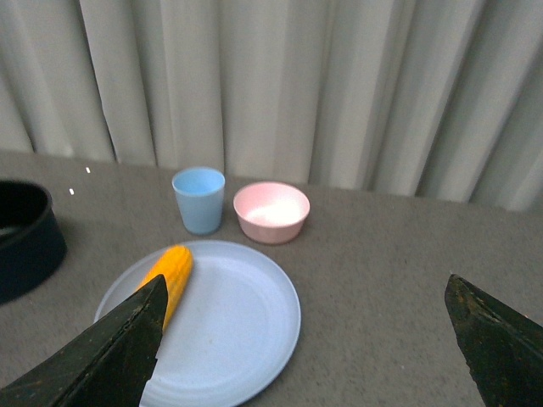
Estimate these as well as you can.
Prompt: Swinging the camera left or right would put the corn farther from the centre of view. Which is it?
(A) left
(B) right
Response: B

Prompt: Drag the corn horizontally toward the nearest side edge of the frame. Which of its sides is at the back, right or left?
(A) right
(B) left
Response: A

